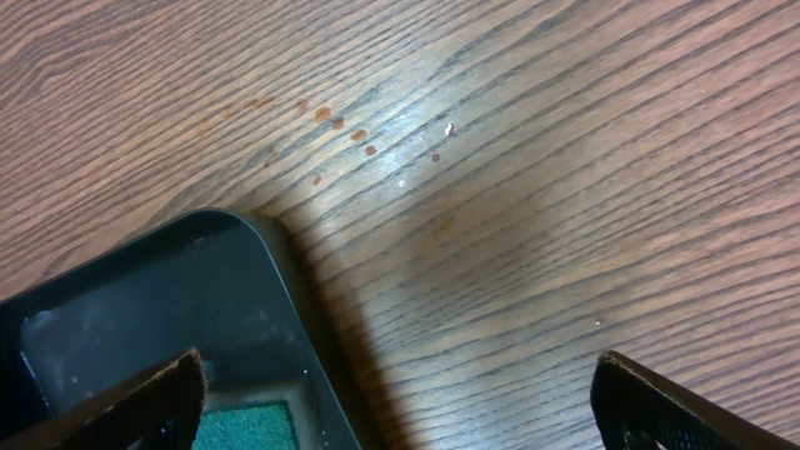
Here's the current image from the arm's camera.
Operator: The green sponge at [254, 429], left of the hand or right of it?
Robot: Relative to my fingers, the green sponge at [254, 429] is on my left.
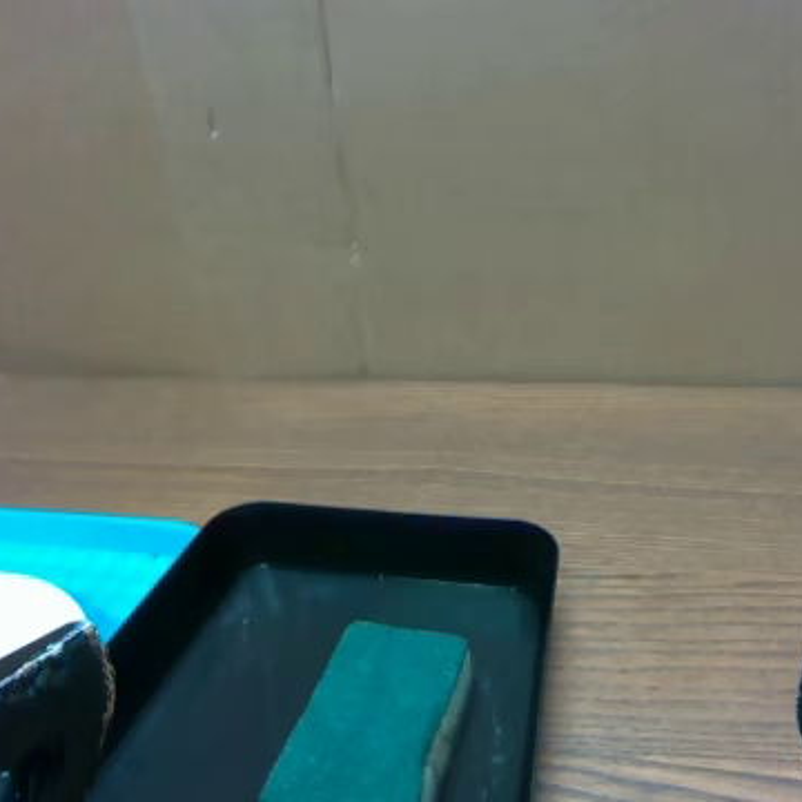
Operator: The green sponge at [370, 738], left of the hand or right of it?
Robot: Relative to my fingers, the green sponge at [370, 738] is on my left.
